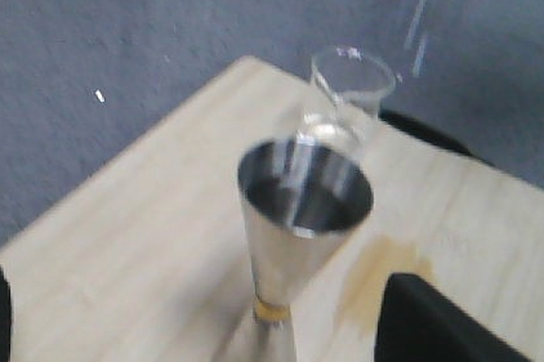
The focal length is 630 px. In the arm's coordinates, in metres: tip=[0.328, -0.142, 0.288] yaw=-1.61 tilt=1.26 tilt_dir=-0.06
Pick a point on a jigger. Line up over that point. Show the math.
Jigger: pixel (304, 196)
Where the gripper would land: below the image
Gap right in the image: about 0.046 m
Gap up in the image: about 0.098 m
Image right, in the arm's axes = (cos(yaw), sin(yaw)) = (cos(-1.61), sin(-1.61)) = (-0.039, -0.999)
Image up, in the arm's axes = (-sin(yaw), cos(yaw)) = (0.999, -0.039)
Move = gap right * image right + gap up * image up = 0.046 * (-0.039, -0.999) + 0.098 * (0.999, -0.039) = (0.096, -0.050) m
New position = tip + move = (0.328, -0.142) + (0.096, -0.050) = (0.424, -0.192) m
Length of the move = sqrt(0.096^2 + (-0.050)^2) = 0.108 m
Lined up before moving (within 0.02 m)? 0.108 >= 0.02, so no
